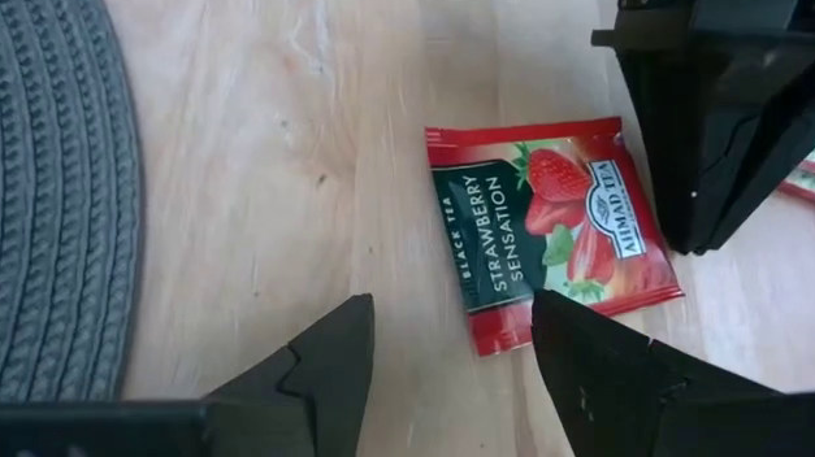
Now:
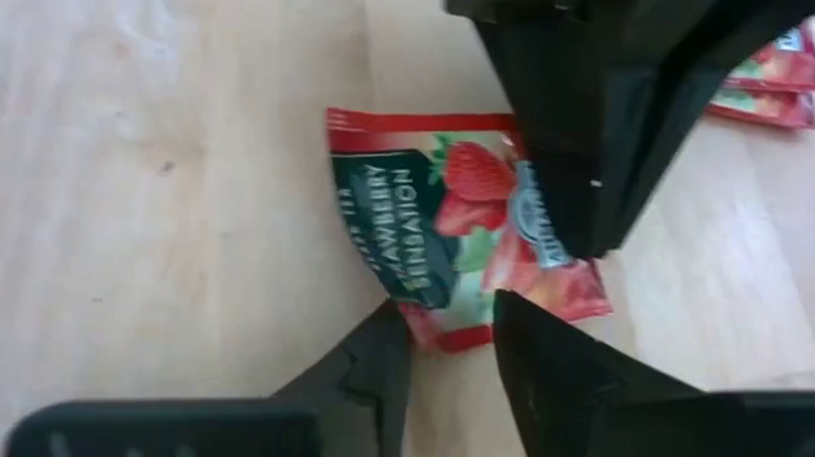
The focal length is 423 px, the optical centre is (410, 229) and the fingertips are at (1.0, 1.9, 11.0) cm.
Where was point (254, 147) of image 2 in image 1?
[396, 168]
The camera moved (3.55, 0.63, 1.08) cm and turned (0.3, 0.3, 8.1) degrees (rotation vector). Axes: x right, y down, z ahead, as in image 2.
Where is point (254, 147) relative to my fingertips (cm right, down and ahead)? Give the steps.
Match in image 1: (396, 168)
Lens distortion: small
With the camera's turn undone = (396, 168) rotated by (-0.3, -0.3, -8.1) degrees = (386, 173)
Disparity in x = 386 - 254 = 132 px
Pixels from centre = 386 - 410 = -24 px
Depth = (focal length × move right - pixels from centre × move ahead) / disparity = (423 × 3.55 - (-24) × 1.08) / 132 = (1501.65 - (-25.92)) / 132 = 1527.57 / 132 = 11.6 cm
Right of the camera = (x - centre x) × depth / focal length = (254 - 410) × 11.6 / 423 = -4.3 cm
Down from the camera = (y - centre y) × depth / focal length = (147 - 229) × 11.6 / 423 = -2.2 cm
Offset = (right, down, depth) - fingertips = (-4.3, -2.2, 11.6) - (1.0, 1.9, 11.0) = (-5.3, -4.1, 0.6) cm
Between the fingers? no
